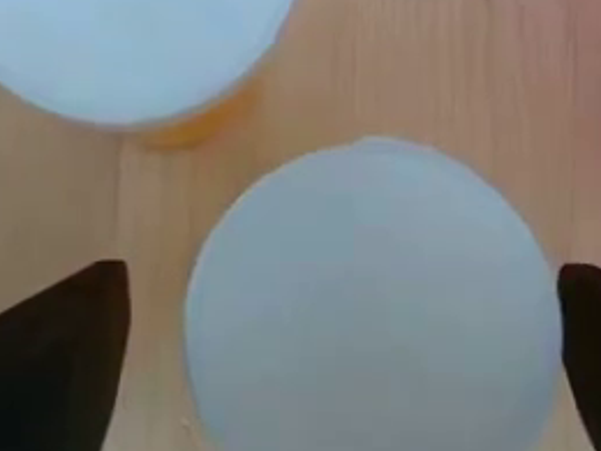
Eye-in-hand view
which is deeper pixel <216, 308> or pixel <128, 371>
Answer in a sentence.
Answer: My answer is pixel <128, 371>.
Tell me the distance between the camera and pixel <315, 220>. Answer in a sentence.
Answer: I'd estimate 8.8cm.
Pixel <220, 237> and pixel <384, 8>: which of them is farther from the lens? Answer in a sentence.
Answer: The more distant is pixel <384, 8>.
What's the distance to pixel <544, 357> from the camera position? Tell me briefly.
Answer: Roughly 9.0cm from the viewpoint.
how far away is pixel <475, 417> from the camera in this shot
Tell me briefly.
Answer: Depth: 8.9cm.
